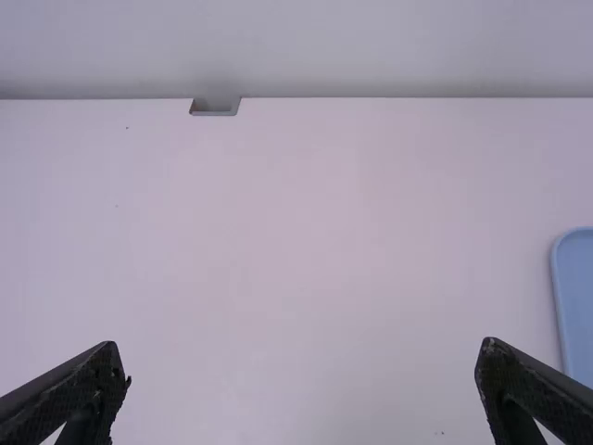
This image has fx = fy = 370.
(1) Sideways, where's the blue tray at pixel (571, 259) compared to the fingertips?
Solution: 0.237 m right
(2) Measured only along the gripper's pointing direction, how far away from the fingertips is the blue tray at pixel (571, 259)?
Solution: 0.201 m
